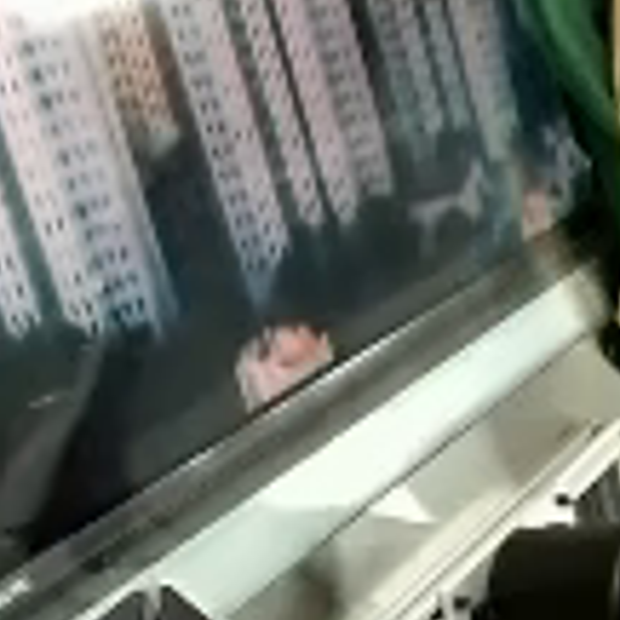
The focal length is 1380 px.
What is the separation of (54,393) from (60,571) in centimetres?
7.1

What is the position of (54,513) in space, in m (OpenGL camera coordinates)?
(-0.101, -0.081, -0.537)

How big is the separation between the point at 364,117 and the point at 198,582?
0.908 feet

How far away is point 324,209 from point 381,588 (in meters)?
0.191

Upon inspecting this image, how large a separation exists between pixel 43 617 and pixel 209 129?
241 millimetres

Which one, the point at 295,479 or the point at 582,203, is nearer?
the point at 295,479

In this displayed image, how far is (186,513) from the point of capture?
59.0cm

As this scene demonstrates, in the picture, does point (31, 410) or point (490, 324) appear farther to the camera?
point (490, 324)

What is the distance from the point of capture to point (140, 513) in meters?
0.570

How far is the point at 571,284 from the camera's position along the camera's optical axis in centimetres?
89.2

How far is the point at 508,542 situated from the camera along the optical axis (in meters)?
0.742

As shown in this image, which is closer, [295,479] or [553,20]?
[295,479]

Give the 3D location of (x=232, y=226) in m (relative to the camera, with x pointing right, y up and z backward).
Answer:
(-0.036, 0.039, -0.645)

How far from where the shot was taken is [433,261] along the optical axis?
77.8cm

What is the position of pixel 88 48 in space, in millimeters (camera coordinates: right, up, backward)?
(-93, 110, -583)

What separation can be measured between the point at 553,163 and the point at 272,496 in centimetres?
36.0

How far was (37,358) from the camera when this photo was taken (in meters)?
0.540

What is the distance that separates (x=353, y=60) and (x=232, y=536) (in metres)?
0.269

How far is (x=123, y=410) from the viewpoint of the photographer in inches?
22.60

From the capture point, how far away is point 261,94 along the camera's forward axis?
2.203ft

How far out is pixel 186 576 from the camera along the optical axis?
579mm
